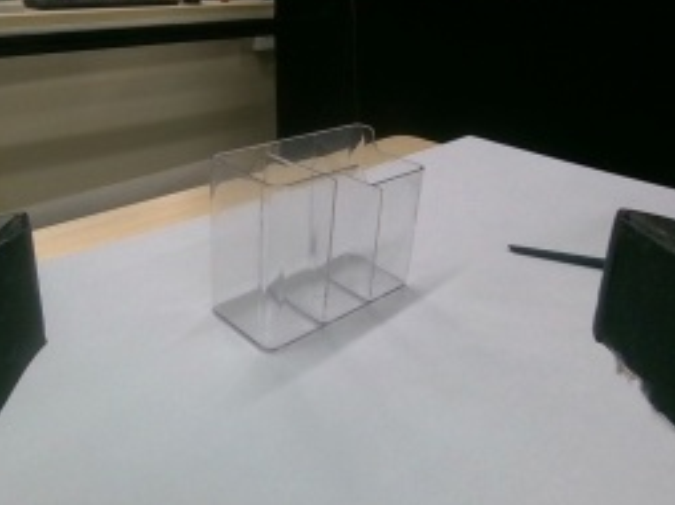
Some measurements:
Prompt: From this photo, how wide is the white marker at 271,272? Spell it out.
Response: not in this picture

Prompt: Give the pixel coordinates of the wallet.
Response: not in the image

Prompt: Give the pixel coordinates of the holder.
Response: 314,235

